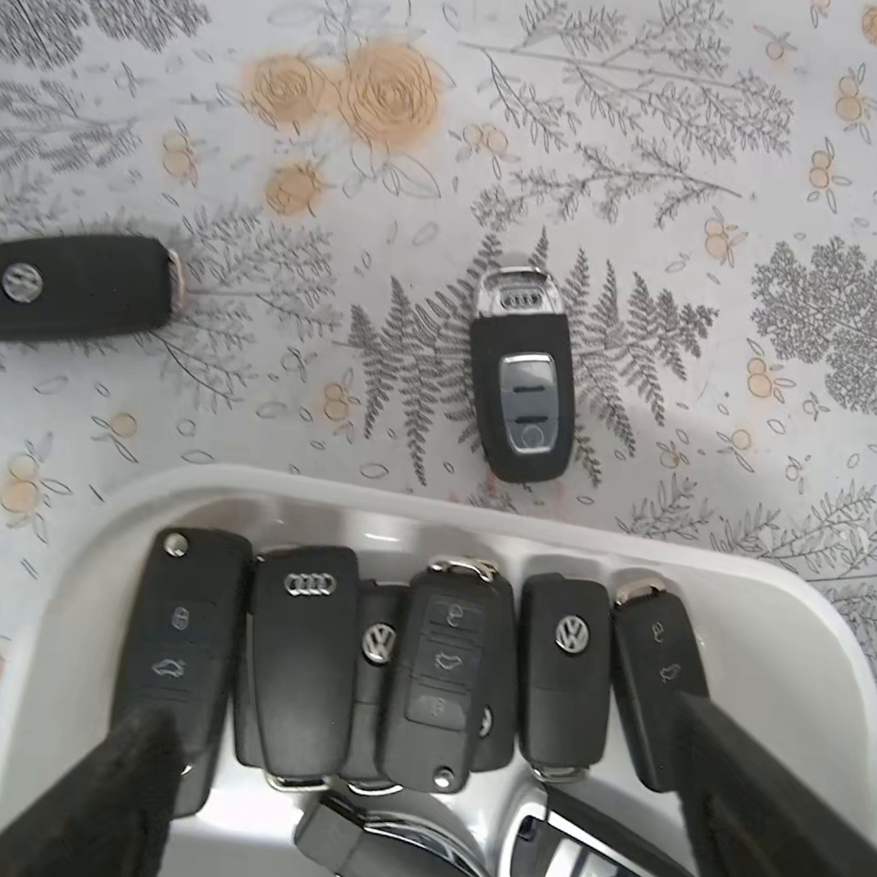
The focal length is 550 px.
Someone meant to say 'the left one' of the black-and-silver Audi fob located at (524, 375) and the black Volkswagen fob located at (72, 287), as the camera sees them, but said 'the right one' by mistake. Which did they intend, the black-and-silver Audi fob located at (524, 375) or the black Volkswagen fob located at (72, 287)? the black Volkswagen fob
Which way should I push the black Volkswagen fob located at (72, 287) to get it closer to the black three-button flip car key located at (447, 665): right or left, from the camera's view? right
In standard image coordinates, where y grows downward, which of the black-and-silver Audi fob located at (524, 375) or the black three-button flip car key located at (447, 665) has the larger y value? the black three-button flip car key
